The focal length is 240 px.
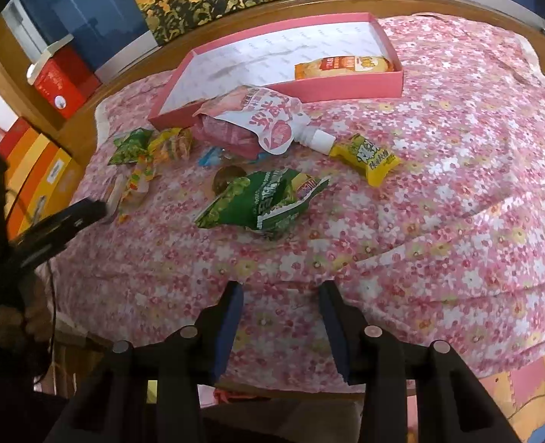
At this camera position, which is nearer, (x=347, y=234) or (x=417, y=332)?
(x=417, y=332)

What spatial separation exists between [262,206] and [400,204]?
83 mm

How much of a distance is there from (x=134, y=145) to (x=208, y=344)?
10.10 inches

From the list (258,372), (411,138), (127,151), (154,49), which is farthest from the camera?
(154,49)

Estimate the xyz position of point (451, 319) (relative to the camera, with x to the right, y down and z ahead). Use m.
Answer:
(0.089, 0.048, 0.085)

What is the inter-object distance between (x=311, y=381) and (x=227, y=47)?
41.1cm

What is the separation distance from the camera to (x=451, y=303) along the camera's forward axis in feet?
0.292

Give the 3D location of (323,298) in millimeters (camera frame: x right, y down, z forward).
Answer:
(24, 36, 105)

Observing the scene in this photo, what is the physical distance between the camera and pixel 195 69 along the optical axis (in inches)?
12.17

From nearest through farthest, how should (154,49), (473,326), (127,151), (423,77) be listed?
(473,326), (423,77), (127,151), (154,49)

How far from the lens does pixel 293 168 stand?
6.62 inches

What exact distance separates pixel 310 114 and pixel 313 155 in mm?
48

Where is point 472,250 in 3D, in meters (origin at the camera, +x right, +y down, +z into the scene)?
(0.112, 0.016, 0.097)

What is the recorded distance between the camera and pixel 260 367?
0.369ft

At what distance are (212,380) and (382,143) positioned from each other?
6.86 inches

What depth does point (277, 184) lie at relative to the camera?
13.6 centimetres

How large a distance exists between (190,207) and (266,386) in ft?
0.466

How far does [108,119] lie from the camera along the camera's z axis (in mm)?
349

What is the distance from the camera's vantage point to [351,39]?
23.1 cm

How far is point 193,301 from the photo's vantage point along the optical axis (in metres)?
0.144

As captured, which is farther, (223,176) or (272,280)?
(223,176)

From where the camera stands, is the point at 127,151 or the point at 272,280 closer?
the point at 272,280

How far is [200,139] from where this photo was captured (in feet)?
0.560
